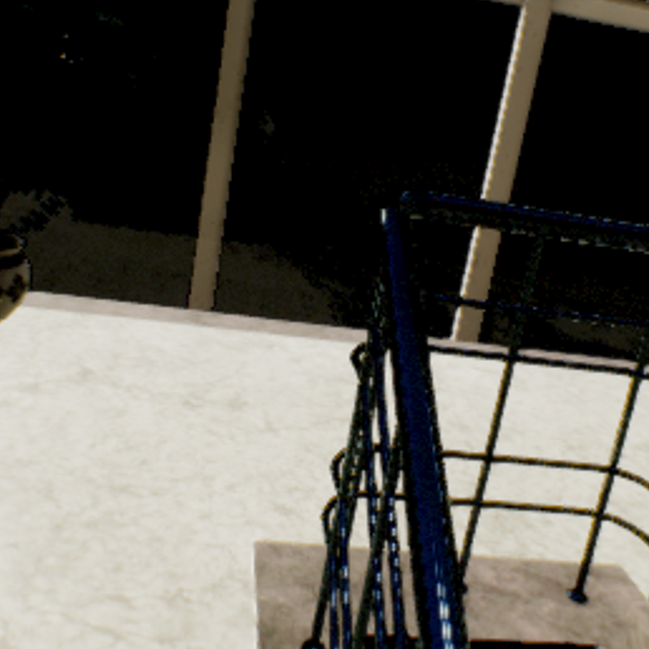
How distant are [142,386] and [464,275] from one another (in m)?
1.90

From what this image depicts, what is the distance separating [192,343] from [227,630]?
176cm

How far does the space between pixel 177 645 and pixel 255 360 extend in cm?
170

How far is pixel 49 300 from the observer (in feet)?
12.0

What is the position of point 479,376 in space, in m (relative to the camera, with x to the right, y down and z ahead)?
(0.70, 0.22, 3.63)

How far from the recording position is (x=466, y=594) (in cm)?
206

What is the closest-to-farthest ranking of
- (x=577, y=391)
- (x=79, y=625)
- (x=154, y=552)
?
(x=79, y=625), (x=154, y=552), (x=577, y=391)

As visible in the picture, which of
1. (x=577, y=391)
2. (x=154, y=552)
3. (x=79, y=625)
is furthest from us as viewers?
(x=577, y=391)

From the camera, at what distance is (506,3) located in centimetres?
372

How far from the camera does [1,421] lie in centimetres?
252

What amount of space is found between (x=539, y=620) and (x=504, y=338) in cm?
242

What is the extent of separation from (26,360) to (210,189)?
1.25 metres

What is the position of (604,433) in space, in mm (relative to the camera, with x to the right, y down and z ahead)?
(1123, 426, 3224)

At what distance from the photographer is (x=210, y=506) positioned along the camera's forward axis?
225 cm

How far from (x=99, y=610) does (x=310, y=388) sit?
1484mm

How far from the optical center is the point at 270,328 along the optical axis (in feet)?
12.4

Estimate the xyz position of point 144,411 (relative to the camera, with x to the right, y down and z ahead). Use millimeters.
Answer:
(-601, 281, 2747)

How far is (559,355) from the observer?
412 centimetres

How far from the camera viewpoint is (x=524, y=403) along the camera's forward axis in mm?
3396

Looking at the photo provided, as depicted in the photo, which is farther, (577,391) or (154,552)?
(577,391)

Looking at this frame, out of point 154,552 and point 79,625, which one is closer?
point 79,625

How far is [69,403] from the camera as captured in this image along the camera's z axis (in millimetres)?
2708
